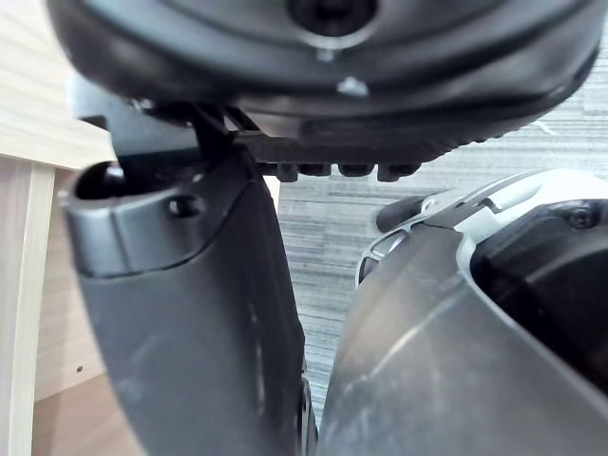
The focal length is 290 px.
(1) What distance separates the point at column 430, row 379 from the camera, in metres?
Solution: Approx. 0.084 metres.
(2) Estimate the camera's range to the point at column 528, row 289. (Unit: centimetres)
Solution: Approx. 11.5 centimetres.
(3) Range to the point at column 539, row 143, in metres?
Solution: Approx. 0.547 metres.
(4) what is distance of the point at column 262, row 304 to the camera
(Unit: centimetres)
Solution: Approx. 6.4 centimetres.
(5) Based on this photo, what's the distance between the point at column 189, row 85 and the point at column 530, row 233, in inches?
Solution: Approx. 6.0 inches.
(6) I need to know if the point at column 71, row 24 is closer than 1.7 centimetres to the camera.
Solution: No.
